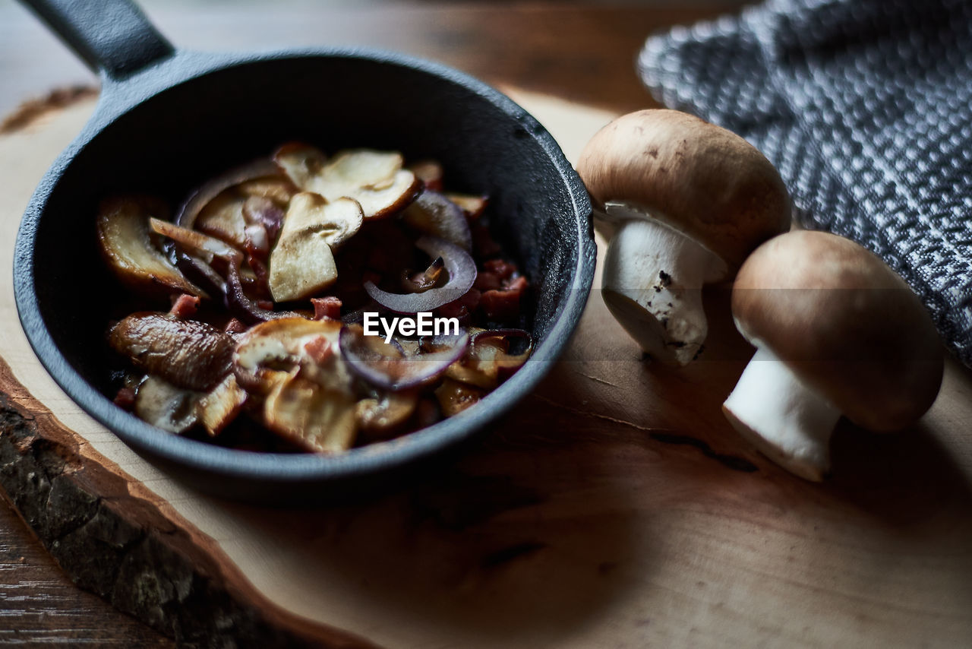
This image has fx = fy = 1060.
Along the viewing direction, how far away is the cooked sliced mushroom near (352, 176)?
Somewhere near 237 mm.
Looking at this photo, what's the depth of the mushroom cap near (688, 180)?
Depth: 210 mm.
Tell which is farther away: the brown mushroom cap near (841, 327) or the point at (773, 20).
That's the point at (773, 20).
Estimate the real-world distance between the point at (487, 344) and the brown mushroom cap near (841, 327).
68 mm
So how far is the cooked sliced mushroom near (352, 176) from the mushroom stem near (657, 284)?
It's about 72 mm.
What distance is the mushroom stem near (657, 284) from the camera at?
220 mm or so.
